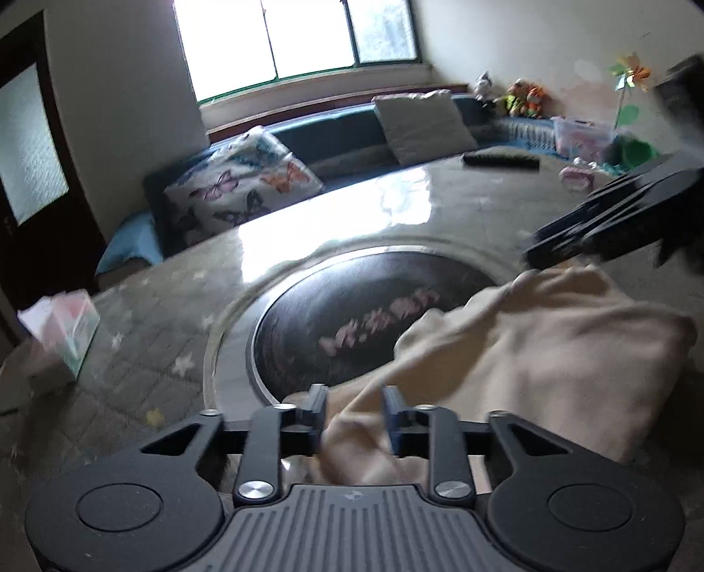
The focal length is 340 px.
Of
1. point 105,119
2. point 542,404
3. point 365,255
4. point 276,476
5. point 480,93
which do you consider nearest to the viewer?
point 276,476

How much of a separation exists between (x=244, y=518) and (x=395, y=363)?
167 mm

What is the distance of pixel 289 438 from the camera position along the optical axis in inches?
3.84

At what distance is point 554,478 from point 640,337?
19.9 centimetres

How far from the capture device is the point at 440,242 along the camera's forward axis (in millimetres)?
380

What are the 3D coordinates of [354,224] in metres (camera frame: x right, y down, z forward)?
(0.003, -0.085, 0.462)

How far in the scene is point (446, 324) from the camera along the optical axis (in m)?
0.230

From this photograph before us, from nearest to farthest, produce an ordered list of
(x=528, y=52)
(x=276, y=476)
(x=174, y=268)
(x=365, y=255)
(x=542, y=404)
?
(x=276, y=476), (x=542, y=404), (x=365, y=255), (x=174, y=268), (x=528, y=52)

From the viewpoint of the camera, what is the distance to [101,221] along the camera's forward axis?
1.515 m

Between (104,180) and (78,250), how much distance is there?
0.494 meters

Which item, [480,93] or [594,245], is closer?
[594,245]

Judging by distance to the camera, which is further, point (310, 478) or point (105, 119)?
point (105, 119)

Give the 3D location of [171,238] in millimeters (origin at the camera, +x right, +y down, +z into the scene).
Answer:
(-878, -246, 1481)

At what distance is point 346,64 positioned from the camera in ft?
8.103

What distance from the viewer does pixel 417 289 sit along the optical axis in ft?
1.034

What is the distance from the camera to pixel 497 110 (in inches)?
82.61

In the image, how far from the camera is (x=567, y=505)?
0.044 meters

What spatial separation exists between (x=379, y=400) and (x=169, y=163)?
6.244 feet

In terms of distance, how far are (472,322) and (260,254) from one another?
301 millimetres

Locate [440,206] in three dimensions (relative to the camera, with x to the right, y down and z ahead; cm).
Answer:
(12.6, -11.4, 46.4)

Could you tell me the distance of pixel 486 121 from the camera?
217.3 cm

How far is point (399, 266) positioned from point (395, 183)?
11.26 inches

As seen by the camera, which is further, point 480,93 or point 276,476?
point 480,93
